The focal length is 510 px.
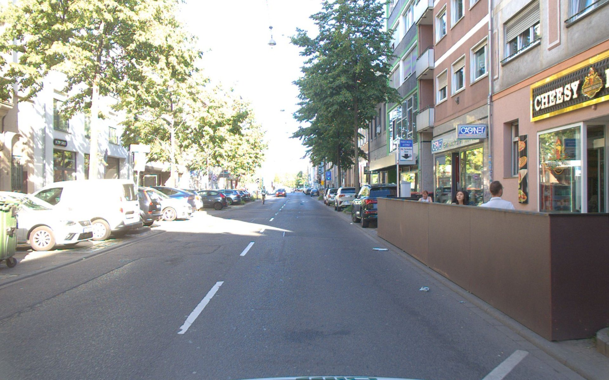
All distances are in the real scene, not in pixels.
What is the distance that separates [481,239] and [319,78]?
23104 mm

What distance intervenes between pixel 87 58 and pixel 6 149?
22.7 feet

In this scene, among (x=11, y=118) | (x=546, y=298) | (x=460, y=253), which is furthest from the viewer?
(x=11, y=118)

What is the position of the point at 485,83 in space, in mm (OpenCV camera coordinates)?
(6469, -3631, 18807)

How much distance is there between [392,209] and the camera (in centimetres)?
1443

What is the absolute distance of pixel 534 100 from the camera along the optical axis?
1473 cm

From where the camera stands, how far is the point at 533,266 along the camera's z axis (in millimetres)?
5701

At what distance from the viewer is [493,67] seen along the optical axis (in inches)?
710

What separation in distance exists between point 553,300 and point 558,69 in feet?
33.0

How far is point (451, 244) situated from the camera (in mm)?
8792

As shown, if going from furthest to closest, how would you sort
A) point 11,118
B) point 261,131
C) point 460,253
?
point 261,131
point 11,118
point 460,253

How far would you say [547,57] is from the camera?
14.2 m

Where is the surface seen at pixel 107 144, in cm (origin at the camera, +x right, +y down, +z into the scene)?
(-1305, -262, 3303)

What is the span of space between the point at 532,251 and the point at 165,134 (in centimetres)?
2912

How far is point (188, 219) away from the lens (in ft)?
83.4

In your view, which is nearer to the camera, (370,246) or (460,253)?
(460,253)

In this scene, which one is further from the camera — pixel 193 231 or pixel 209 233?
pixel 193 231

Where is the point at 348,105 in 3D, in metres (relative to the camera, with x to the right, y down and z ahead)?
(2.29, -4.54, 29.89)

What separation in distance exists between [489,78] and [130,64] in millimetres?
13328

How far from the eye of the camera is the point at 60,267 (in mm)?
10622

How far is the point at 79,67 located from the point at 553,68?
558 inches

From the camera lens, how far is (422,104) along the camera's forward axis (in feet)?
92.5

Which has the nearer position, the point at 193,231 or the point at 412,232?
the point at 412,232
